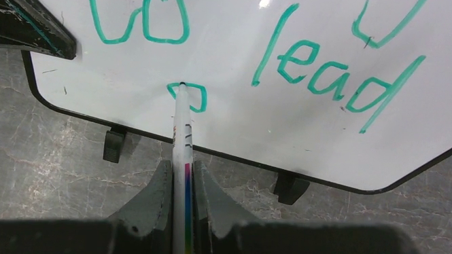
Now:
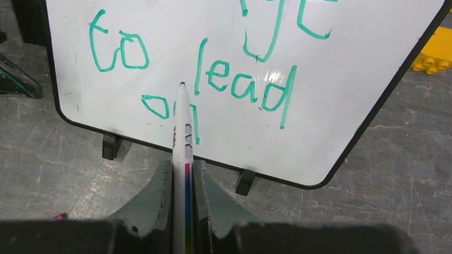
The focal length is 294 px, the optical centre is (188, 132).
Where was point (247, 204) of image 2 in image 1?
[285, 211]
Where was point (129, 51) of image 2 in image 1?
[157, 16]
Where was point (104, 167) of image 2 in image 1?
[104, 168]
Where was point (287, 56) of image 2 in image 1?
[419, 41]
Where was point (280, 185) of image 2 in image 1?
[325, 187]
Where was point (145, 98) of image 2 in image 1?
[172, 85]
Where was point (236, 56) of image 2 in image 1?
[337, 36]
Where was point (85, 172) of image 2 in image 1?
[79, 175]
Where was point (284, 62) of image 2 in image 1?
[409, 50]
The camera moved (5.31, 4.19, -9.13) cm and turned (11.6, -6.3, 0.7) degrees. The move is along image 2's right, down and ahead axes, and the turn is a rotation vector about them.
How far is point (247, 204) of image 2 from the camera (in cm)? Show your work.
Same point in image 1: (285, 211)
Lens distortion: small
Corrected for the turn = (285, 211) rotated by (-11.6, 6.3, -0.7) degrees = (334, 284)
Shift in x = 334 − 247 = 87 px
Pixels from centre = 334 − 188 = 146 px
Depth = (focal length × move right − pixels from centre × move ahead) / shift = (294 × 5.31 − 146 × (-9.13)) / 87 = (1561.14 − (-1332.98)) / 87 = 2894.12 / 87 = 33.3 cm
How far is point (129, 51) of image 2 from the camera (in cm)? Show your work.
Same point in image 1: (157, 16)
Lens distortion: small
Corrected for the turn = (157, 16) rotated by (-11.6, 6.3, -0.7) degrees = (189, 81)
Shift in x = 189 − 129 = 60 px
Pixels from centre = 189 − 188 = 1 px
Depth = (focal length × move right − pixels from centre × move ahead) / shift = (294 × 5.31 − 1 × (-9.13)) / 60 = (1561.14 − (-9.13)) / 60 = 1570.27 / 60 = 26.2 cm
